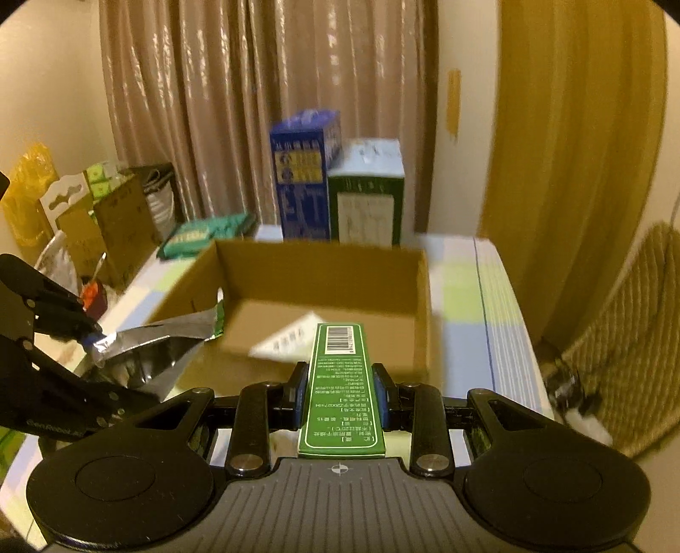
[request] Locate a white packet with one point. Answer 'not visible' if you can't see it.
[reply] (x=293, y=337)
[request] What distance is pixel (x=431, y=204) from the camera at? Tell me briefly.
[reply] Somewhere near 1431 mm.
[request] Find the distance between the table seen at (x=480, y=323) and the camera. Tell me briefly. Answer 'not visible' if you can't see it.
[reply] Around 492 mm.
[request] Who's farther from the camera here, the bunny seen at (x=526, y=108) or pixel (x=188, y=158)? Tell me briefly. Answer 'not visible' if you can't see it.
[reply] not visible
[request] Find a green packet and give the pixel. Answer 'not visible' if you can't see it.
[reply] (x=204, y=232)
